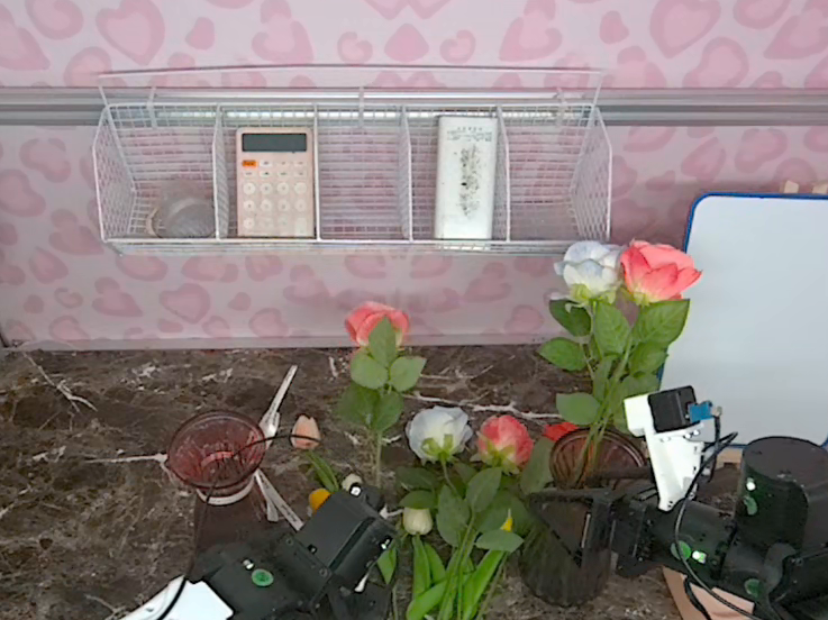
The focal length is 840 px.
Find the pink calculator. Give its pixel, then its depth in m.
(274, 166), 0.955 m
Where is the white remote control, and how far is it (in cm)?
(465, 146), 93.7 cm
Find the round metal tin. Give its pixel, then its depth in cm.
(183, 218), 95.0 cm
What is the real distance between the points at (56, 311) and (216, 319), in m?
0.230
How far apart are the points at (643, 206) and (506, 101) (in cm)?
27.9
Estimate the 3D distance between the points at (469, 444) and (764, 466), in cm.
52.2
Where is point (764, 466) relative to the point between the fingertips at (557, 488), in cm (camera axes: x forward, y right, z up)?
-16.8, 10.0, 3.0
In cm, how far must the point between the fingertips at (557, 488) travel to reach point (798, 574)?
21.4
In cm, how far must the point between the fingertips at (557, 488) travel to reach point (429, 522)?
28.8
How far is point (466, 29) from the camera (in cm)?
93.6
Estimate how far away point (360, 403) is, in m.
0.924
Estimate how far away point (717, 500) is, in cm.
105.6
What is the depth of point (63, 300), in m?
1.210
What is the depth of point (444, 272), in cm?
118.1
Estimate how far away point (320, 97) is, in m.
0.957
